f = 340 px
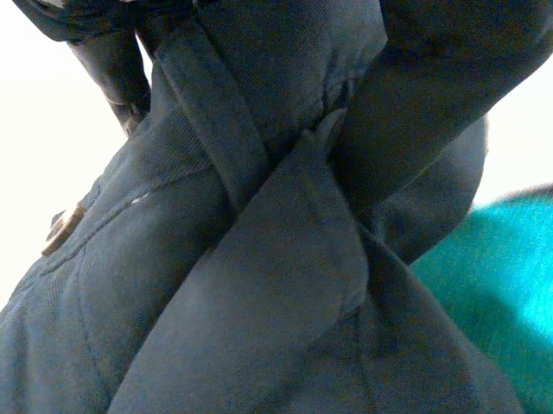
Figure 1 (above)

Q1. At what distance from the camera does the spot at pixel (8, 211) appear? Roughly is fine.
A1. 45 cm

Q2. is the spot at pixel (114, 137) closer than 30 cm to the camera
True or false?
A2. False

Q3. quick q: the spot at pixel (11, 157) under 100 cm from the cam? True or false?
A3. True

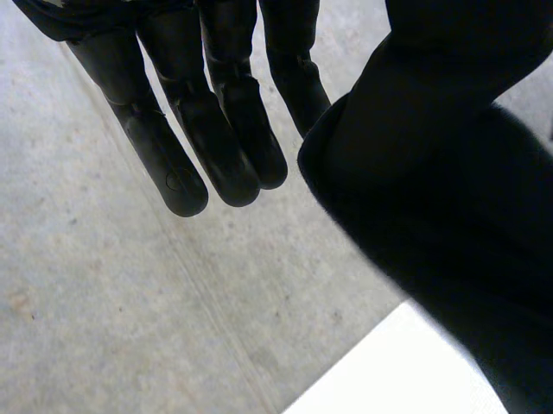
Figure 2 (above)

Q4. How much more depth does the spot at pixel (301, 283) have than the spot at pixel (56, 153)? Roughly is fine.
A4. 12 cm

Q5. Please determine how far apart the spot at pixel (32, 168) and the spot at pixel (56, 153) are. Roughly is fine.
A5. 5 cm

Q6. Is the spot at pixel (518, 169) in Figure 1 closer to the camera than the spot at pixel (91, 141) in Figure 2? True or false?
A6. True

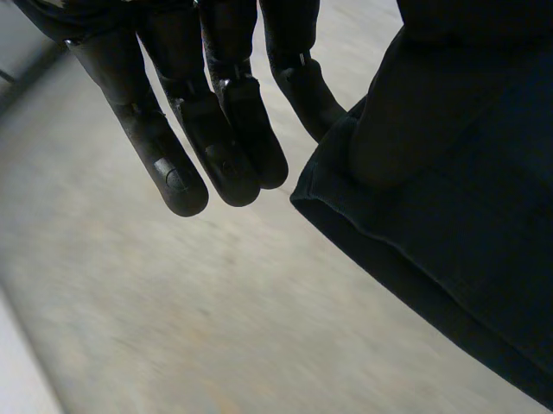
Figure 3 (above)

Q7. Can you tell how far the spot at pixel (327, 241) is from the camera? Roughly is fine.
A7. 58 cm

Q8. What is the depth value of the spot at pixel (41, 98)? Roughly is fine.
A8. 108 cm

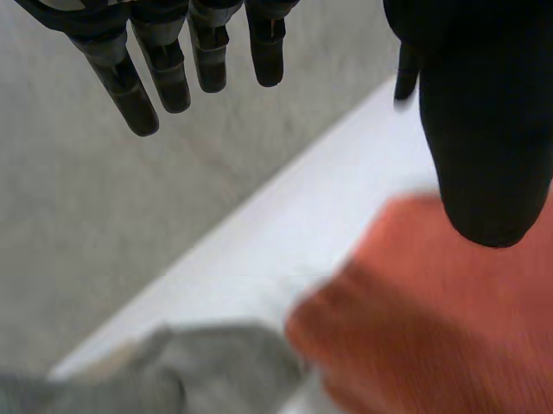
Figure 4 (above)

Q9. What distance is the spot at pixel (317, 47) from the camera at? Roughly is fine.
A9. 76 cm

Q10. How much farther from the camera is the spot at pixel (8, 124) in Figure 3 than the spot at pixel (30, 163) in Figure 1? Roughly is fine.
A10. 58 cm

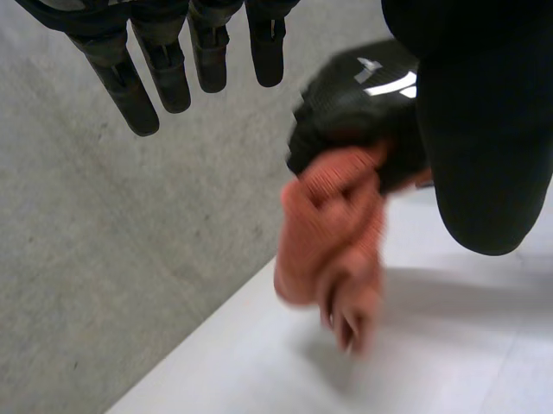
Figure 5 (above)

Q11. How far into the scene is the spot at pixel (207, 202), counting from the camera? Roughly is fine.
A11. 73 cm

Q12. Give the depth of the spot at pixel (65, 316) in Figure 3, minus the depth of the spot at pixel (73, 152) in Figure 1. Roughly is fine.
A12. 18 cm

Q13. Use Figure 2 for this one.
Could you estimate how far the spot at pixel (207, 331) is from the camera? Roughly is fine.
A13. 62 cm

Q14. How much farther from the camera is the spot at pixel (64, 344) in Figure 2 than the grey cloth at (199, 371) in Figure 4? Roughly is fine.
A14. 21 cm

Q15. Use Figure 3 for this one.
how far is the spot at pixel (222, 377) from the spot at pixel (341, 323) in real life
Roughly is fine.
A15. 21 cm

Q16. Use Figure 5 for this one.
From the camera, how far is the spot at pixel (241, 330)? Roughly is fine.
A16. 56 cm

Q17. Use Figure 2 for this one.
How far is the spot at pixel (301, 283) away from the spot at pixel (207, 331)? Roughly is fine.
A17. 21 cm

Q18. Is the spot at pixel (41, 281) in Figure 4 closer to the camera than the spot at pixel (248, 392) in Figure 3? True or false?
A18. False

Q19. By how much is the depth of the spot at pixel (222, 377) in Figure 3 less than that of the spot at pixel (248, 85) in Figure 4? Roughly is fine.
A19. 17 cm

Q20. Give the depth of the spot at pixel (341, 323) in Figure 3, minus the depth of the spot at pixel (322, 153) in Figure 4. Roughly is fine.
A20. -17 cm

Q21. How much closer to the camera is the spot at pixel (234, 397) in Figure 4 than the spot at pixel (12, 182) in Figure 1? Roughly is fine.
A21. 18 cm

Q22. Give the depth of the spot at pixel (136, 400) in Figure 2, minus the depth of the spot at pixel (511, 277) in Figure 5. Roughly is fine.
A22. 21 cm

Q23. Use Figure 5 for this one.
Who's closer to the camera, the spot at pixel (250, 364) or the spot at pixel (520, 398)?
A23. The spot at pixel (520, 398)

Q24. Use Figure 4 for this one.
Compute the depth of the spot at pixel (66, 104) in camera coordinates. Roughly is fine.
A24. 58 cm

